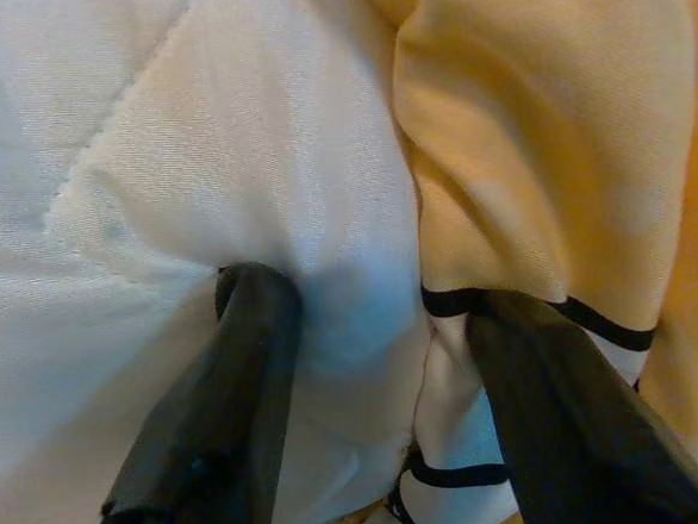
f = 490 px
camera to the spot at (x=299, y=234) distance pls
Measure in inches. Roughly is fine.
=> 3in.
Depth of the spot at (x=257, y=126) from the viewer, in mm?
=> 81mm.
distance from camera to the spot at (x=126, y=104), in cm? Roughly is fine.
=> 8cm.
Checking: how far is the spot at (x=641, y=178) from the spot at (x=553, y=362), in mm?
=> 33mm.
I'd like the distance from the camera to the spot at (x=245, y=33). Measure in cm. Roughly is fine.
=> 8cm.
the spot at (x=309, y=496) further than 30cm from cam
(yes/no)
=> No.
